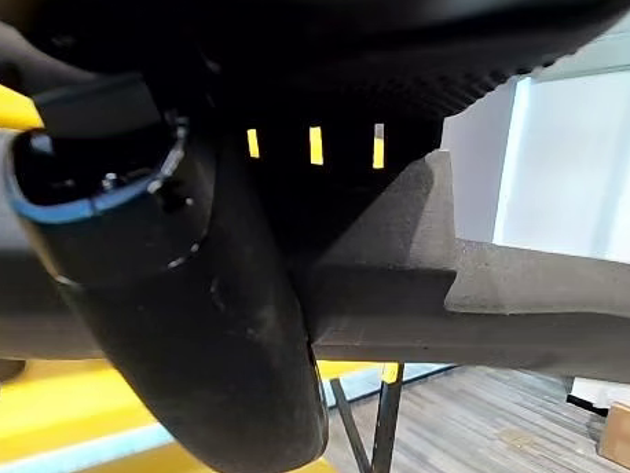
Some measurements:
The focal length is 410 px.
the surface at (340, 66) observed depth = 0.089 m
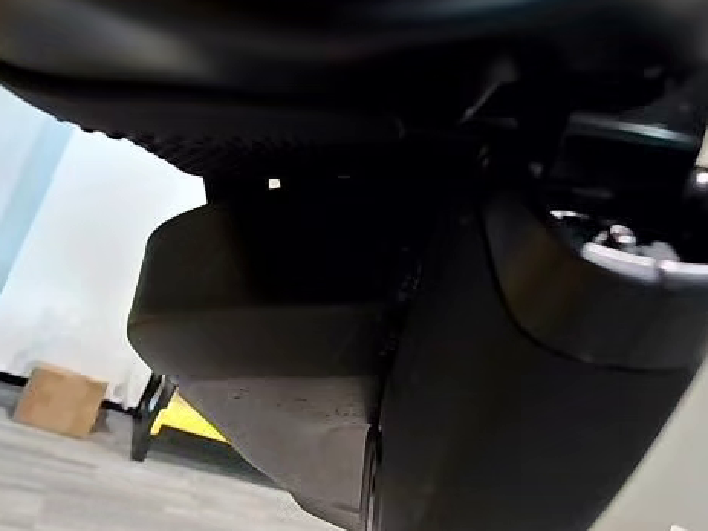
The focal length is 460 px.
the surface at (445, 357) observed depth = 0.067 m
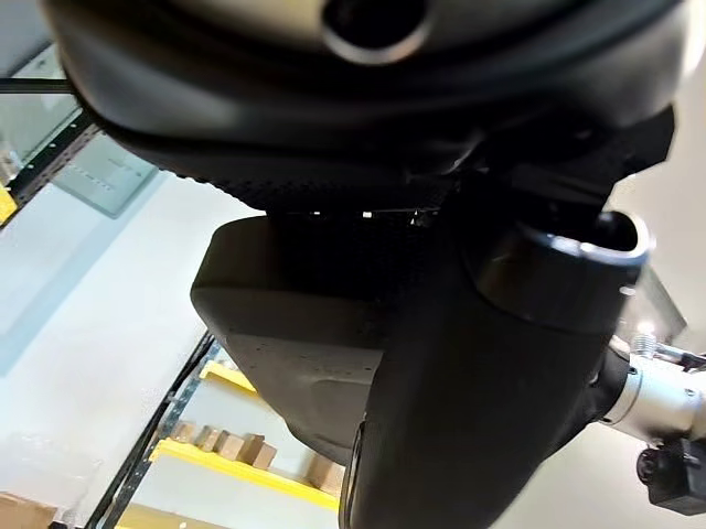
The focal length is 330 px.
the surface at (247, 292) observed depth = 0.139 m
